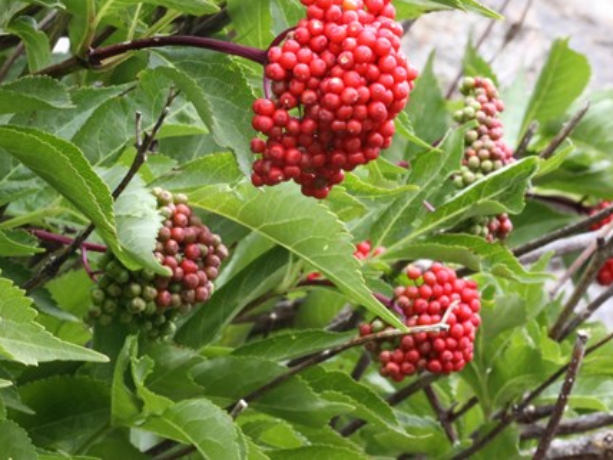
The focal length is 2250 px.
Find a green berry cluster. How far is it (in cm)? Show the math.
Location: (483, 148)
Edges: (479, 78), (490, 240)
Apparent size = sqrt((490 - 479)**2 + (240 - 78)**2) = 162 px
Real size ~ 5.6 cm
Depth = focal length * real size / apparent size = 2250 * 5.6 / 162 = 77.8 cm
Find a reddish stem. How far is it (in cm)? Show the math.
Location: (178, 43)
Edges: (90, 50), (267, 52)
Apparent size = sqrt((267 - 90)**2 + (52 - 50)**2) = 177 px
Real size ~ 4.8 cm
Depth = focal length * real size / apparent size = 2250 * 4.8 / 177 = 61.0 cm
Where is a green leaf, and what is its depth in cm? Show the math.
Location: (291, 234)
Edges: (206, 187), (401, 324)
Apparent size = sqrt((401 - 206)**2 + (324 - 187)**2) = 238 px
Real size ~ 6.7 cm
Depth = focal length * real size / apparent size = 2250 * 6.7 / 238 = 63.3 cm
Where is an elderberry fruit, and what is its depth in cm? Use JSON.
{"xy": [331, 89], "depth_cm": 57.1}
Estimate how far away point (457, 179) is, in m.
0.764
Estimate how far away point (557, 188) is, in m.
0.903
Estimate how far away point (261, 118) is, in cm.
58.5
